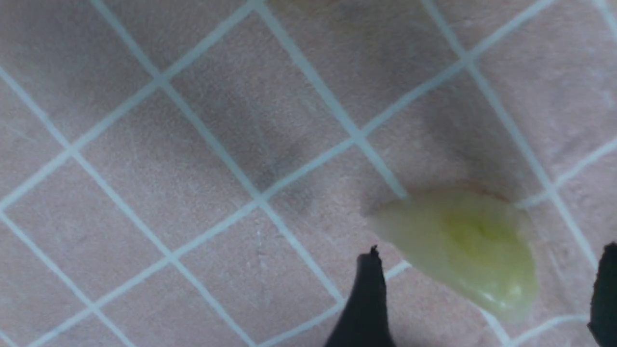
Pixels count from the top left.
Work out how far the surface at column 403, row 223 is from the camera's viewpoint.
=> 14.1 cm
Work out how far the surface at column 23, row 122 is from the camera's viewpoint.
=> 14.2 cm
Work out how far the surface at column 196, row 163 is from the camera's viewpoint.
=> 14.4 cm
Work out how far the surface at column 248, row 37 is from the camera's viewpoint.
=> 13.1 cm
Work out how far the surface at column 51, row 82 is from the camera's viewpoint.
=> 13.7 cm
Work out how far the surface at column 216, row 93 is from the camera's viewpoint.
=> 13.6 cm
